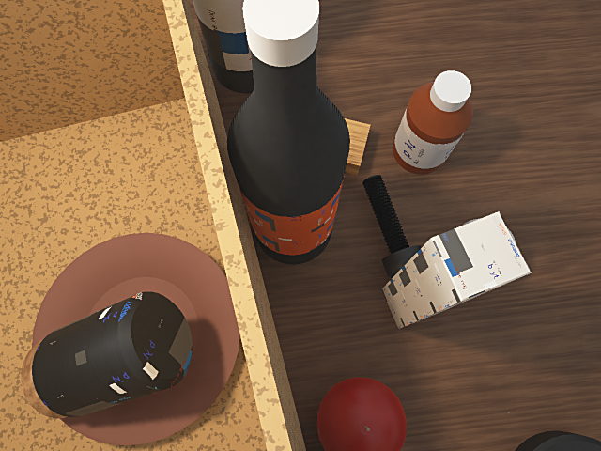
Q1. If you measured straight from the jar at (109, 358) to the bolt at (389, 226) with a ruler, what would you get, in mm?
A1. 259

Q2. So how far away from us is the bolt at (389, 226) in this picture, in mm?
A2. 453

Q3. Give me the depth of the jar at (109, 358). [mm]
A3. 333

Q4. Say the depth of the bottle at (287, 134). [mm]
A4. 254

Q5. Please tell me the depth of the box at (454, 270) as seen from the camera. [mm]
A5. 278

